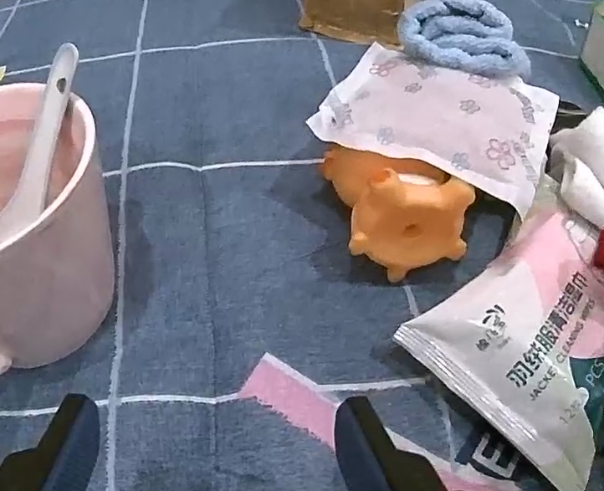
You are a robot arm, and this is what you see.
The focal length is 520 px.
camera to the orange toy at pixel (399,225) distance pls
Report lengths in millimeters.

194

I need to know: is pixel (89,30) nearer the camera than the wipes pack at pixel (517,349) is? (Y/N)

N

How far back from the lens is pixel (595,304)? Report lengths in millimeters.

181

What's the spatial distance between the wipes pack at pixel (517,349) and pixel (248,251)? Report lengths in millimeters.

119

